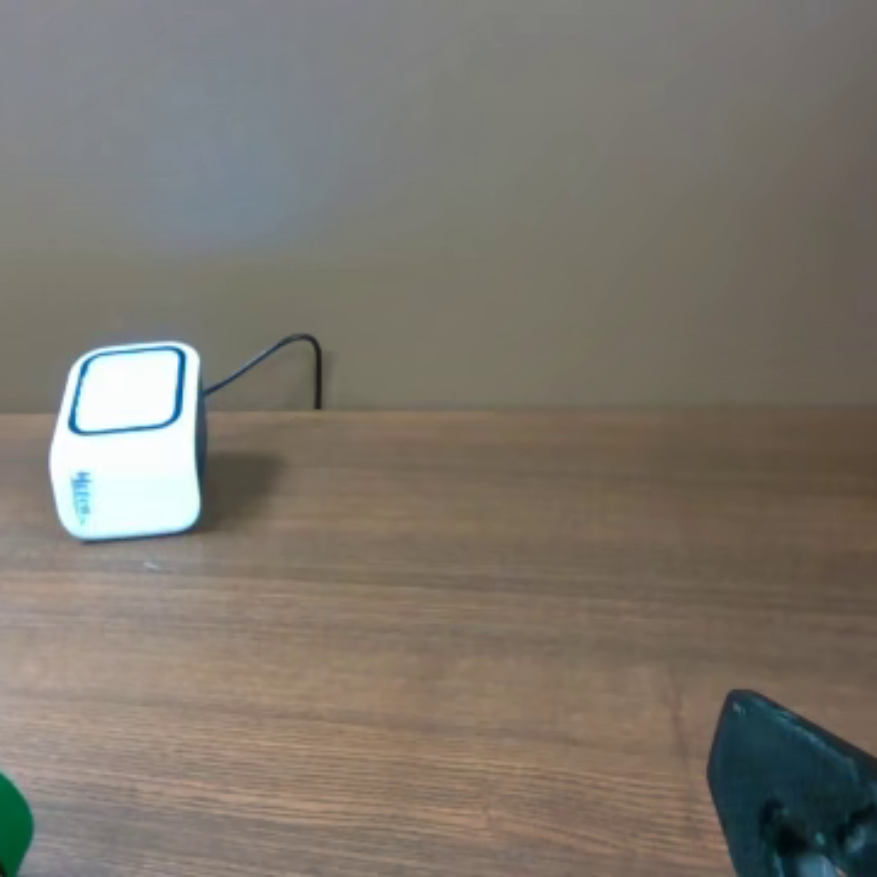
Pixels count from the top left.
Measured at the fingertips, my distance to the white rounded-square barcode scanner located at 130,439 is 407 millimetres.
